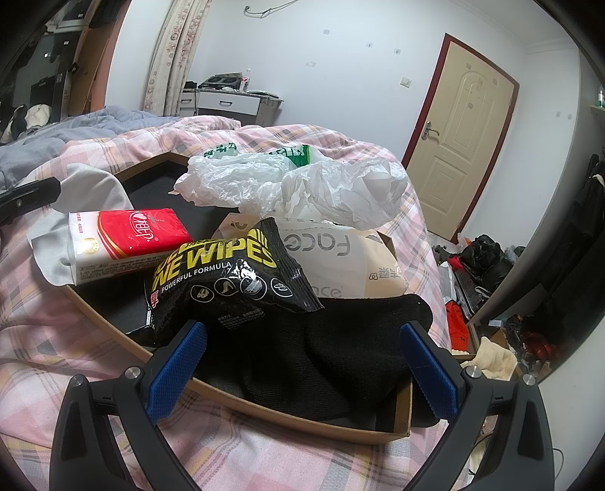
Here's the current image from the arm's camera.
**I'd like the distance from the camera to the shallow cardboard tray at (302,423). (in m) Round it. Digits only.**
0.09

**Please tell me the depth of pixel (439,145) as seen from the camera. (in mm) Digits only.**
1583

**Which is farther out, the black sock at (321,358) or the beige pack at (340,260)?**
beige pack

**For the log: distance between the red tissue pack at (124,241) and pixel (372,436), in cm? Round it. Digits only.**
18

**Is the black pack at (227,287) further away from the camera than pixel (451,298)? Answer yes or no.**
No.

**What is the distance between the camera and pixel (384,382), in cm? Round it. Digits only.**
11

